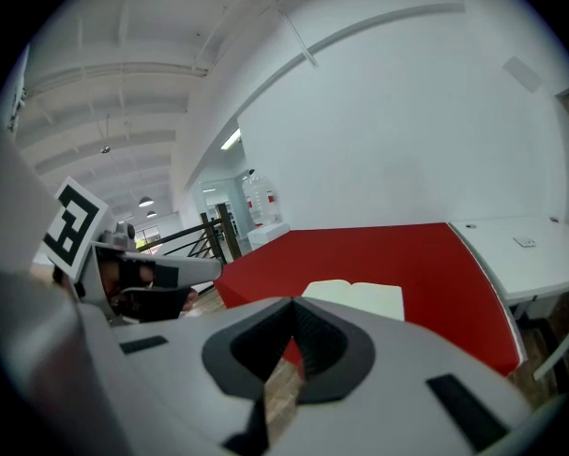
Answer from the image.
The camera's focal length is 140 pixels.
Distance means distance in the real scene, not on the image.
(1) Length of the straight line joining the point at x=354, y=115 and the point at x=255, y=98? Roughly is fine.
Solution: Roughly 1.06 meters
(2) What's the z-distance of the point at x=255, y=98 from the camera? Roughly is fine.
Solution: Roughly 1.14 meters
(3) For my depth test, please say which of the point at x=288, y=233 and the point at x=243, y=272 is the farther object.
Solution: The point at x=288, y=233
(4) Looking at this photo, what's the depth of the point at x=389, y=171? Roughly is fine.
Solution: Roughly 0.68 meters
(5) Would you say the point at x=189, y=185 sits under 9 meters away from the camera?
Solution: Yes
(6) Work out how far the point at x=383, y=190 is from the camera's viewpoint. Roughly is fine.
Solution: Roughly 0.74 meters
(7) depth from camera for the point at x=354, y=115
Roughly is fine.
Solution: Roughly 0.69 meters
